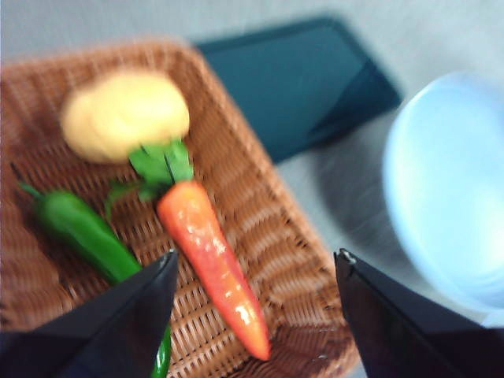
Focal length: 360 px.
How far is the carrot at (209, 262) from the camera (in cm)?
26.1
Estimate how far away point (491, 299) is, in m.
0.333
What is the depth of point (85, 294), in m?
0.248
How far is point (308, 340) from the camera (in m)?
0.261
